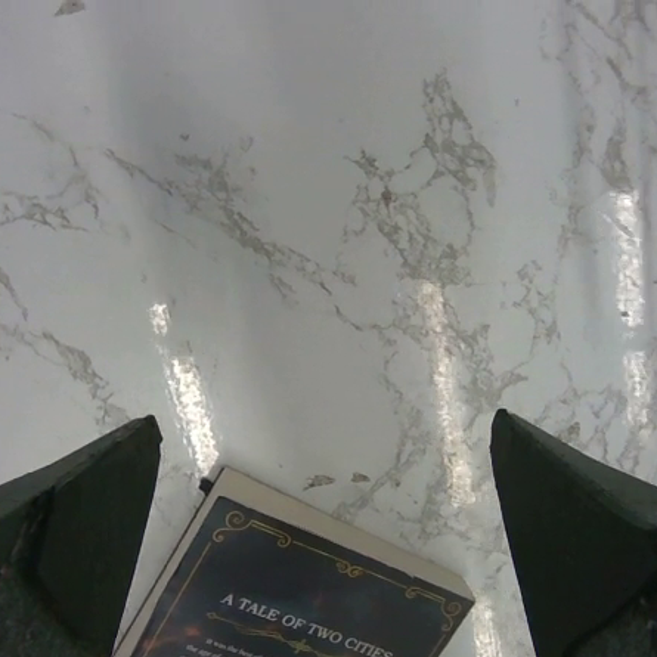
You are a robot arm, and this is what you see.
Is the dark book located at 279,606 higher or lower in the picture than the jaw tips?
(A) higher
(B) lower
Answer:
(B)
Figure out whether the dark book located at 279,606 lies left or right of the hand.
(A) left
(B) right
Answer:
(A)
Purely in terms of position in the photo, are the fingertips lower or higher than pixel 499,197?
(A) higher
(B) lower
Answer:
(B)
